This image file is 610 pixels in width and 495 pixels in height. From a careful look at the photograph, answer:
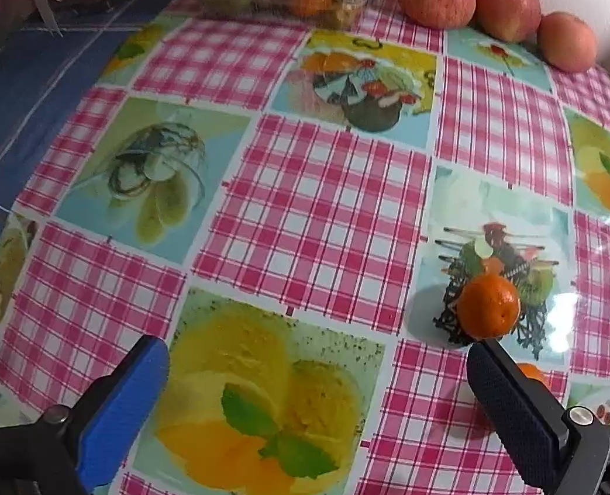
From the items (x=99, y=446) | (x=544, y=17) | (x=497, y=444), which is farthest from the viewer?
(x=544, y=17)

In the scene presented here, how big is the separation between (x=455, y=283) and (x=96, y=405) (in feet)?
0.621

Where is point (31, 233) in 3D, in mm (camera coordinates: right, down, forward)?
(-197, -8, 204)

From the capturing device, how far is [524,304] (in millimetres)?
192

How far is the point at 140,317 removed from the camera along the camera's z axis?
188 millimetres

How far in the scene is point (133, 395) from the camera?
8.5cm

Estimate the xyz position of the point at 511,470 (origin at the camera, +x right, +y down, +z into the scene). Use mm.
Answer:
(119, 133, 155)

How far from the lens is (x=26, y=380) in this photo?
6.61 inches

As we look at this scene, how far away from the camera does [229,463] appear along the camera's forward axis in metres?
0.161

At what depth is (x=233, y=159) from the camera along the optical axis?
22.6 centimetres

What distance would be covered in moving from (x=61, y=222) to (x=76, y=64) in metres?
0.185

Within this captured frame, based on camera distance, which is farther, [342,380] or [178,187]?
[178,187]

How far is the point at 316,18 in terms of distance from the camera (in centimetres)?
27.0

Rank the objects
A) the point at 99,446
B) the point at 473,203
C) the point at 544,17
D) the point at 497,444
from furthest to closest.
the point at 544,17, the point at 473,203, the point at 497,444, the point at 99,446

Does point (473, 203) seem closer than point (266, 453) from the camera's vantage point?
No

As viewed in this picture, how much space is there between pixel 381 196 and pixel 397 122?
0.063 metres

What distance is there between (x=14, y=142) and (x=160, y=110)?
6.10 inches

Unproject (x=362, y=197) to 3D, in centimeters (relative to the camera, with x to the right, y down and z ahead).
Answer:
(3.5, -3.0, 21.7)

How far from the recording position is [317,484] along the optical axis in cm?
15.7

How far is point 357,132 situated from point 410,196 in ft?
0.189

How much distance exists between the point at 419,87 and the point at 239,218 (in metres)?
0.171

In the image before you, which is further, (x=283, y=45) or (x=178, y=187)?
(x=283, y=45)

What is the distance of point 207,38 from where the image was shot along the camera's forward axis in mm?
270
